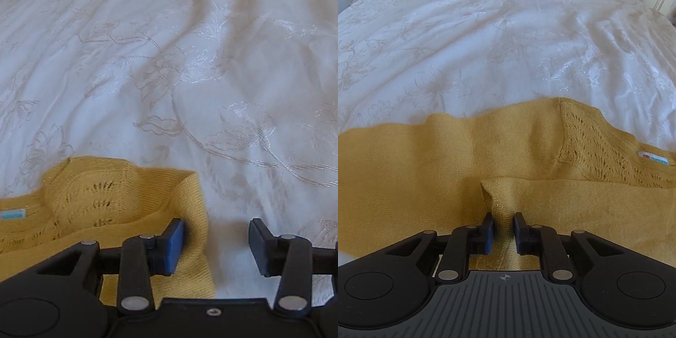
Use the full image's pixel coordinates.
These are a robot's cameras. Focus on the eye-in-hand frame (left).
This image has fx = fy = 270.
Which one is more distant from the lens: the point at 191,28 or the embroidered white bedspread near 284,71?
point at 191,28
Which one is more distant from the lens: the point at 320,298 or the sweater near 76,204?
sweater near 76,204
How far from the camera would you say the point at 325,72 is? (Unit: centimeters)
17.2
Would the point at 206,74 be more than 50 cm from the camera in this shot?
no
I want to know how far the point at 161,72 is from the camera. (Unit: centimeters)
24.2
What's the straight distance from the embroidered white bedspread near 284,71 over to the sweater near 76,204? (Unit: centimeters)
19.3
